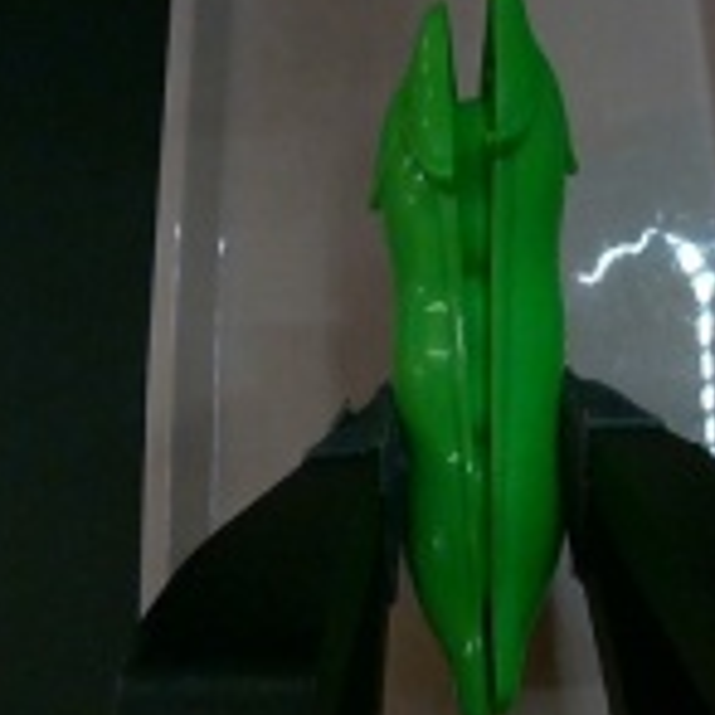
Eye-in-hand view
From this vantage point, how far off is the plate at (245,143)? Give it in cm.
18.3 centimetres
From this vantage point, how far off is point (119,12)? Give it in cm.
19.9 centimetres
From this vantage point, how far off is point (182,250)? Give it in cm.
17.4 centimetres
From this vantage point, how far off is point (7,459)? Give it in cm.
18.1 centimetres
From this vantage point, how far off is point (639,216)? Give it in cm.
16.3 centimetres
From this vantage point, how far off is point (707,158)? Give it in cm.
16.2 centimetres
